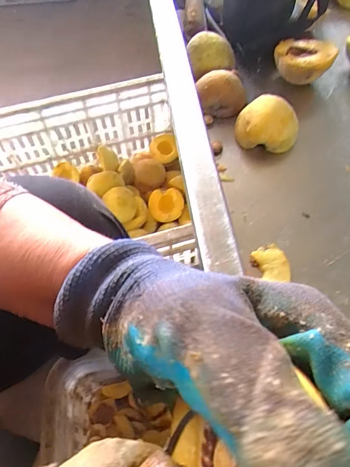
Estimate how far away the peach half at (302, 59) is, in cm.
42.2
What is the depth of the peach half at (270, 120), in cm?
36.7
